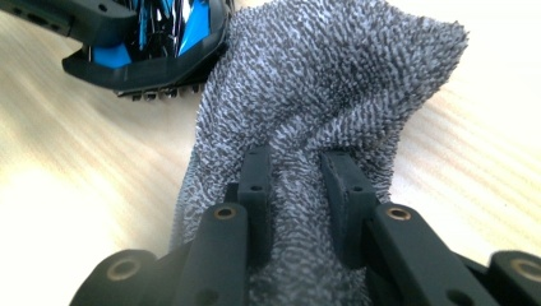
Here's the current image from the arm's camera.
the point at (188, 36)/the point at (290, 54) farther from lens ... point at (188, 36)
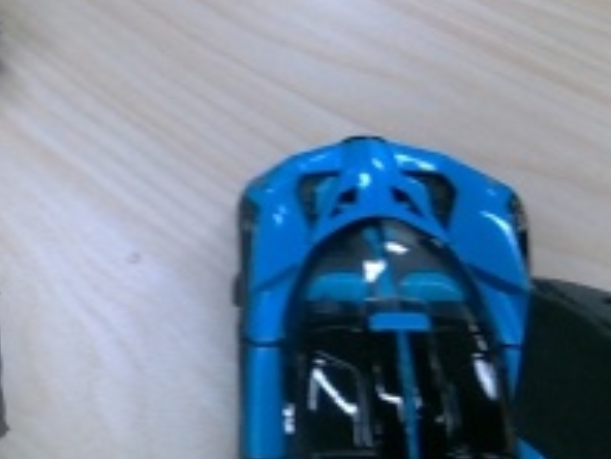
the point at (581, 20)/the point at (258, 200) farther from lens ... point at (581, 20)
